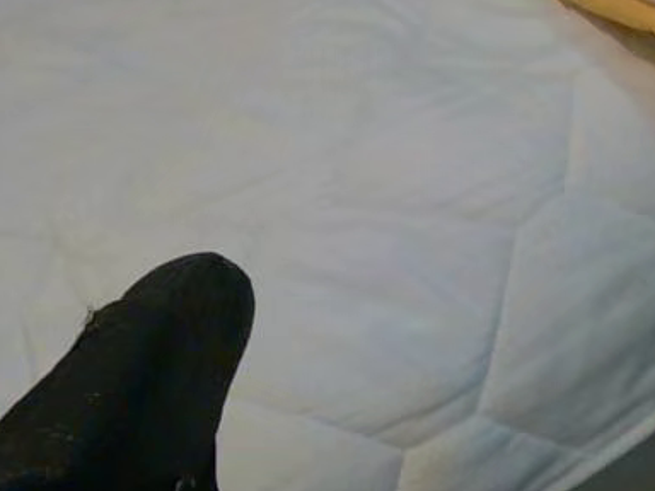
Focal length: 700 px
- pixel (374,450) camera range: 0.292 m.
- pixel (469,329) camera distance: 0.309 m.
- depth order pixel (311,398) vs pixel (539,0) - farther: Pixel (539,0).
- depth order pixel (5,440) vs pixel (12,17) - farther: Pixel (12,17).
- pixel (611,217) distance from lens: 0.328 m.
